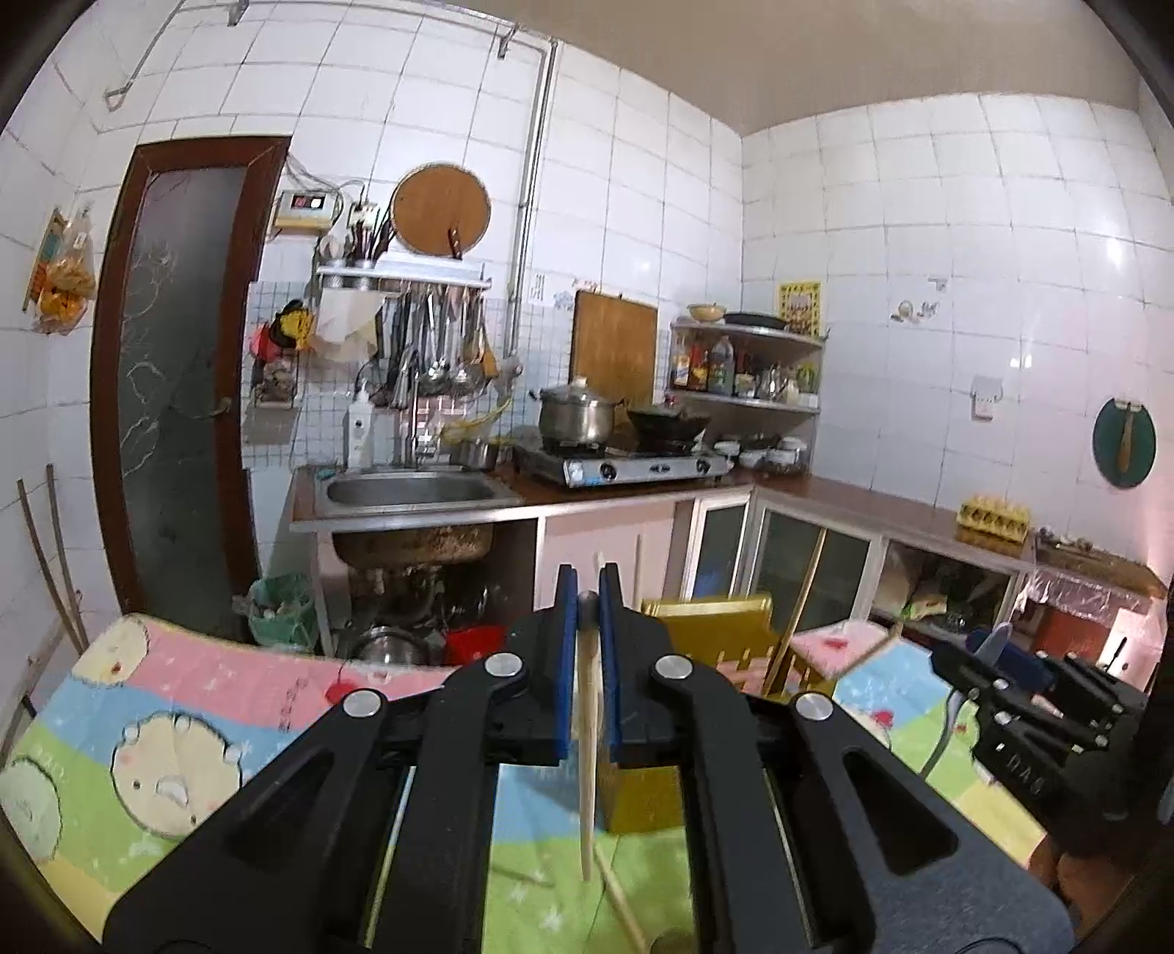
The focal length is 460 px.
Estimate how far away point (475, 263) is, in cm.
146.2
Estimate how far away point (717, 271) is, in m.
2.151
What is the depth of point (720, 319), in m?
1.931
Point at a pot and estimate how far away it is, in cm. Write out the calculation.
Position in the image: (577, 415)
Edge pixels: (539, 424), (620, 402)
Span in the image = √((620 − 539)² + (424 − 402)²) = 84 px
Real span ≈ 26.7 cm
Distance = focal length × real span / span in the image = 460 × 26.7 / 84 = 146.2 cm
